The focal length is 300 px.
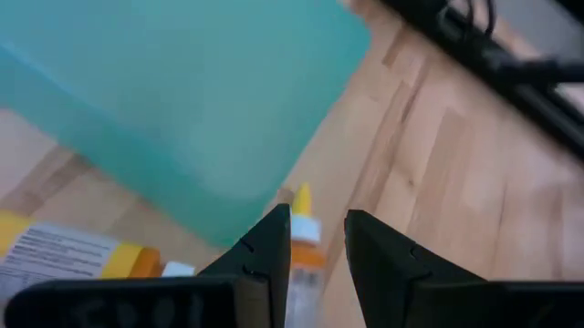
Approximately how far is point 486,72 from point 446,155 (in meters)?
0.150

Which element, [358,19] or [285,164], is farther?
[358,19]

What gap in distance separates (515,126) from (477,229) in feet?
0.593

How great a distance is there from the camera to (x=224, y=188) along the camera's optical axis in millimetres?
191

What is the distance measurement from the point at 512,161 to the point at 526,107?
92mm

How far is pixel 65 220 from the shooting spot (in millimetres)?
158

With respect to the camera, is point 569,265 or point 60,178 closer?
point 60,178

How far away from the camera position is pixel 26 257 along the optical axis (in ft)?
0.396

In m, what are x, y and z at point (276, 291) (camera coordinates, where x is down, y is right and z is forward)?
(0.030, -0.004, 0.070)

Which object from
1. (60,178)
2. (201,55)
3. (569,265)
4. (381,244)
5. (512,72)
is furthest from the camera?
(512,72)

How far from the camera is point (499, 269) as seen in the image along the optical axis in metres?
0.263

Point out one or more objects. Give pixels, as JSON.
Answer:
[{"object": "orange bottle", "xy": [304, 251]}]

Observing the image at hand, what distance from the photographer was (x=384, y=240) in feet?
0.255

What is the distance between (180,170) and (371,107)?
184 mm

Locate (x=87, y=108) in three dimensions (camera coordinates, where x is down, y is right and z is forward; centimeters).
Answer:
(-3.4, -12.1, 17.1)

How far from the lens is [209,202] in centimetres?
18.6

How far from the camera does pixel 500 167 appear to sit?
323mm

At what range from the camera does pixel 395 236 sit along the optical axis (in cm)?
8.1
